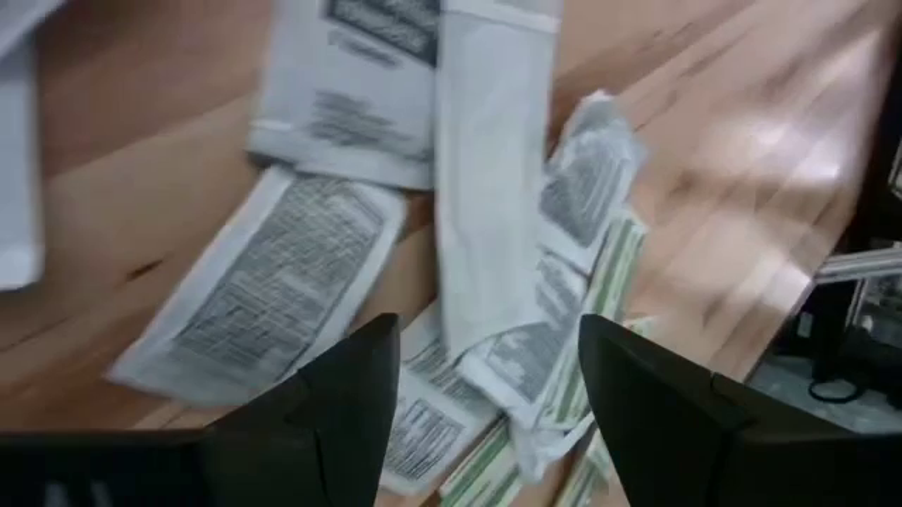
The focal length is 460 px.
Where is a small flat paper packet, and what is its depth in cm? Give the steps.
Pixel: (283, 283)
Opposite edges: (187, 402), (360, 181)
Size in pixels = √((360 − 187)² + (402 − 181)²) = 281 px
Actual size ≈ 5.6 cm
Distance = focal length × actual size ÷ size in pixels = 460 × 5.6 ÷ 281 = 9.2 cm
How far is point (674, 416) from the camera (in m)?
0.067
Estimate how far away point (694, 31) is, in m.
0.165
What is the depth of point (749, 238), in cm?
27.7
